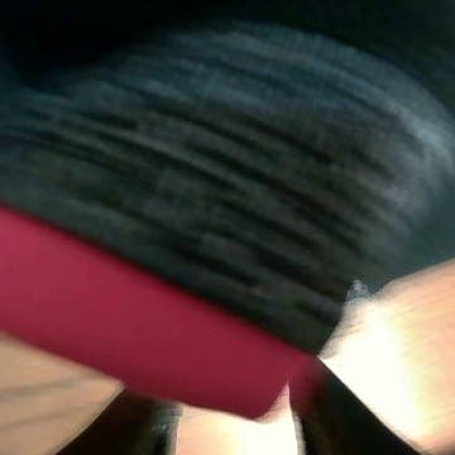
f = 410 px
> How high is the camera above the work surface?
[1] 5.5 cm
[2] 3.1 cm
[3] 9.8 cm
3
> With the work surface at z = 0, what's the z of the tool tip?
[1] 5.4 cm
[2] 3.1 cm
2
